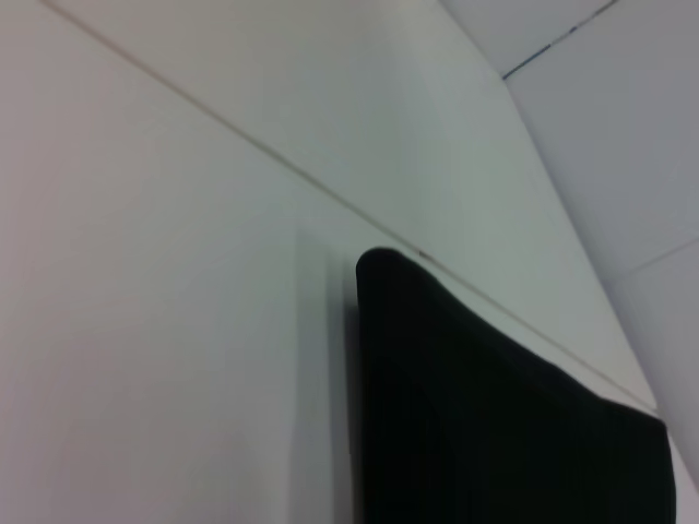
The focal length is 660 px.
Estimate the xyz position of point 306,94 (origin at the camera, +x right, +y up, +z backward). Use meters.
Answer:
(-0.021, 0.099, -0.385)

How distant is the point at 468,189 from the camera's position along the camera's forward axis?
21.74 inches

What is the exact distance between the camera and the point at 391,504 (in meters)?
0.226

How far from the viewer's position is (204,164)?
0.266m

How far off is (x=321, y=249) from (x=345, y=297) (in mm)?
25

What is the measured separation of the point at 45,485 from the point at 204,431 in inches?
2.04

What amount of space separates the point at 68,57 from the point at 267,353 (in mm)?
124

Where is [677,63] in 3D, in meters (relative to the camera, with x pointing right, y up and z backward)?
(0.415, 0.251, -0.831)

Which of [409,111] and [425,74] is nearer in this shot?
[409,111]

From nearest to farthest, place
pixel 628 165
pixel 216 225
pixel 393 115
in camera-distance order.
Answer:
pixel 216 225, pixel 393 115, pixel 628 165

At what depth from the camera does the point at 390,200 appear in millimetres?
406

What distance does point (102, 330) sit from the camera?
0.183 metres

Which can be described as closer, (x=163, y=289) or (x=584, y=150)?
(x=163, y=289)

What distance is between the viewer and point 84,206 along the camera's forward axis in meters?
0.202

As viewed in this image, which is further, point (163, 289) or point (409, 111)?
point (409, 111)

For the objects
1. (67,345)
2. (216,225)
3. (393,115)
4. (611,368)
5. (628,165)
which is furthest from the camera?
(628,165)

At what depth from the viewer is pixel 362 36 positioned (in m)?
0.532

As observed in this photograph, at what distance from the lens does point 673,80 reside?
32.62 inches

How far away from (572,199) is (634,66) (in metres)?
0.187

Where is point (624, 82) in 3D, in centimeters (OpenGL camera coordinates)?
(36.4, 23.8, -86.9)

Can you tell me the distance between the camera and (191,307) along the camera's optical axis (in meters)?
0.216

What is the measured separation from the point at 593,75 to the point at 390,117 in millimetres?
528

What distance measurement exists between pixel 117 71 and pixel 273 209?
8.2 cm
